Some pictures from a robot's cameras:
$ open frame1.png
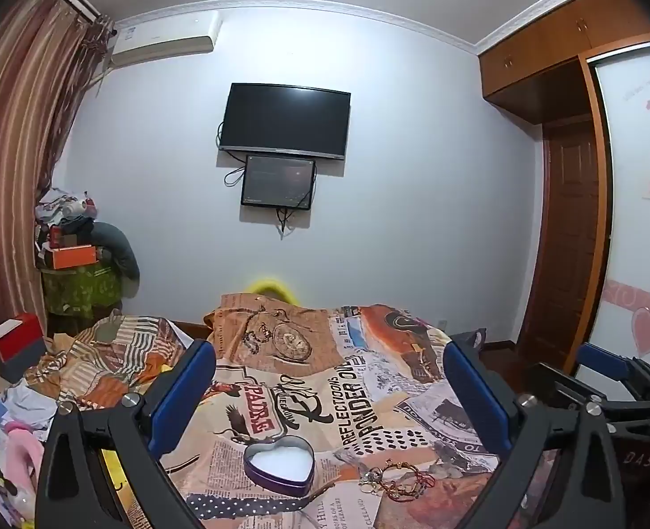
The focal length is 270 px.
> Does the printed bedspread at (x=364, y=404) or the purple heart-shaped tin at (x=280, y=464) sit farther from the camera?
the printed bedspread
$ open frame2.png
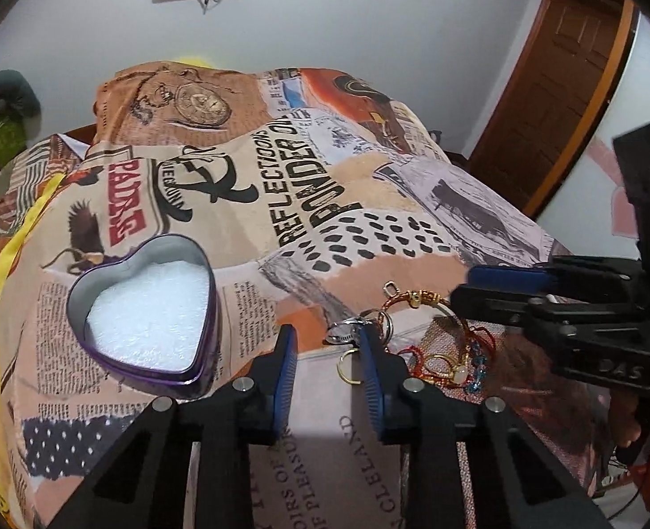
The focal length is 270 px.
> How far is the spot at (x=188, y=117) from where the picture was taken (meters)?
0.41 metres
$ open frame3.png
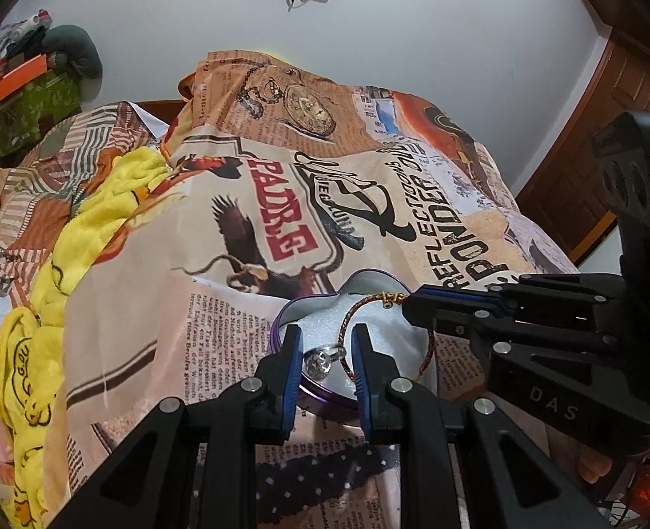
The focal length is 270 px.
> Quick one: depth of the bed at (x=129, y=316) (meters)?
0.15 metres
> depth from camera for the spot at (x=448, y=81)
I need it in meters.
1.18 metres
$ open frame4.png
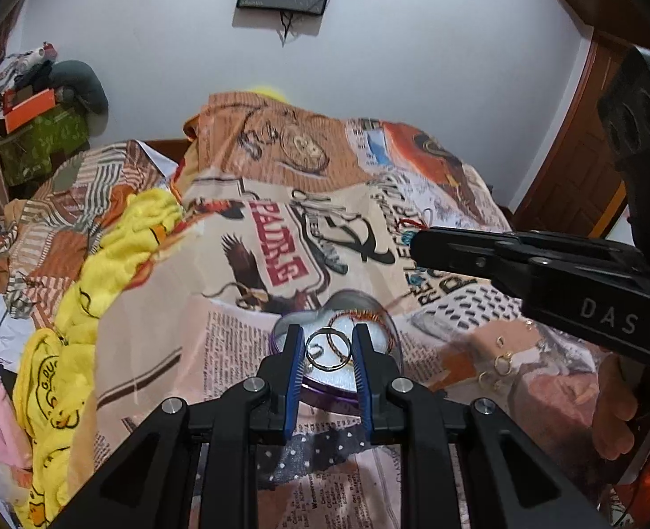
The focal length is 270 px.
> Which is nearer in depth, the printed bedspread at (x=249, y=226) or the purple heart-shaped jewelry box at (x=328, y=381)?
the purple heart-shaped jewelry box
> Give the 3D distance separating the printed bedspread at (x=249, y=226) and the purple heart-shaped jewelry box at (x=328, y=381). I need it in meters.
0.18 metres
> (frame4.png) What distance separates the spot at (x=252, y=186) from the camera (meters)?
0.46 metres
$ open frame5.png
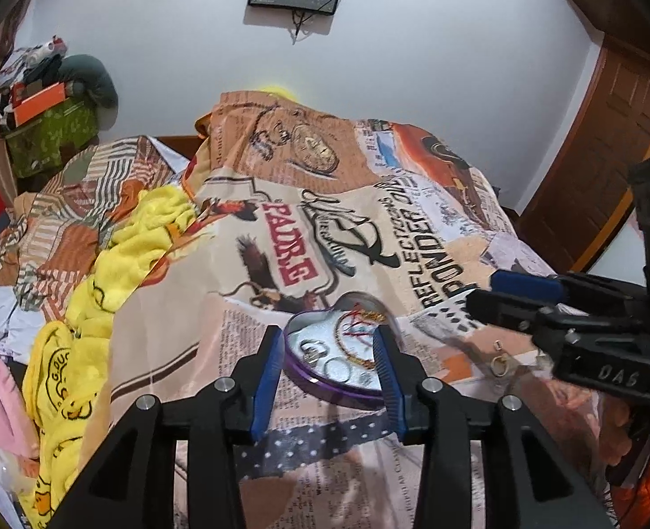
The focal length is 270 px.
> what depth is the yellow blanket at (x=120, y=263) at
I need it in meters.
0.29 metres
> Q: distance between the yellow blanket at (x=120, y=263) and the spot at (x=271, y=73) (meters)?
1.24 metres
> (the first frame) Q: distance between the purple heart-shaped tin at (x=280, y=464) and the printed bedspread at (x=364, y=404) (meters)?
0.22 metres
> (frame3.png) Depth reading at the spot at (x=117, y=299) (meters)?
0.15 metres
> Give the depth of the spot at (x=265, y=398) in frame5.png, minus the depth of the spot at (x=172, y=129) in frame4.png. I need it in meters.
-1.09 metres
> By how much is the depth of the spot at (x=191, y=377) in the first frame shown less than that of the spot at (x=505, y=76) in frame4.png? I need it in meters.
1.05 metres
